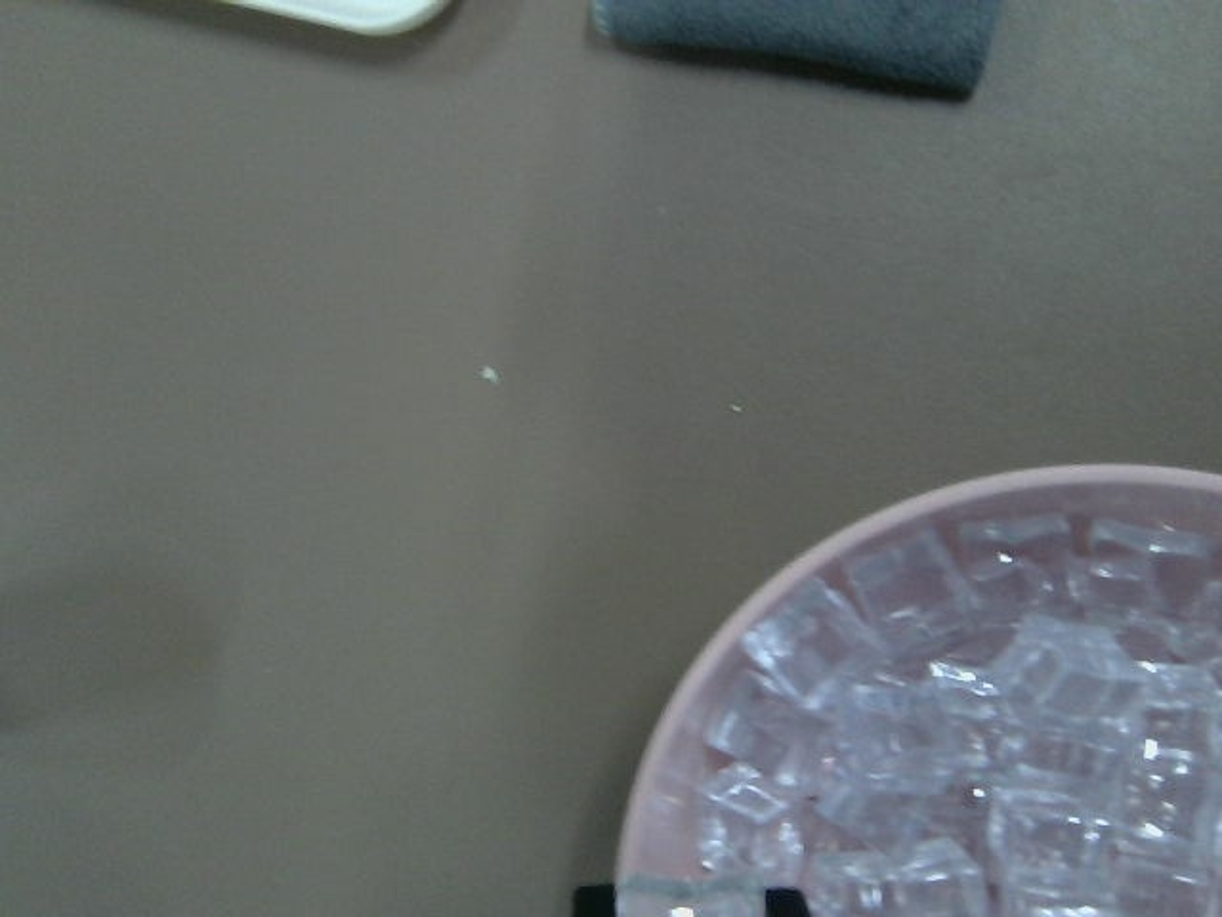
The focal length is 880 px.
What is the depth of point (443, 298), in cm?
30.7
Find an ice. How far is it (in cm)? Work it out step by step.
Position in the image: (909, 587)
Edges: (866, 616), (964, 577)
Apparent size = sqrt((964 - 866)^2 + (616 - 577)^2) = 105 px
Physical size ≈ 2.7 cm
Depth = focal length * physical size / apparent size = 880 * 2.7 / 105 = 22.6 cm
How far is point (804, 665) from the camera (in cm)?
21.8
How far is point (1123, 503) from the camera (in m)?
0.20
